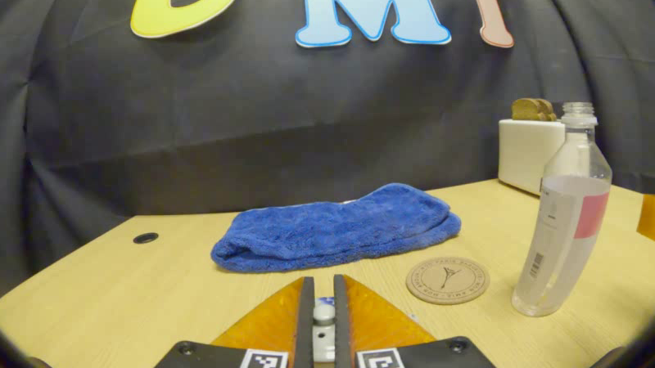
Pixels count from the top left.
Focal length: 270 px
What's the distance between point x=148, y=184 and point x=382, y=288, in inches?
22.7 in
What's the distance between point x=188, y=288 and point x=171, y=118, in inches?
16.7 in
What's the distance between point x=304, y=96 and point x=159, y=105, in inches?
13.4 in
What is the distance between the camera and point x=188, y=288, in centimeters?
27.6 cm
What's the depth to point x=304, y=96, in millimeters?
518 mm
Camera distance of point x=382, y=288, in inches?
10.5 in
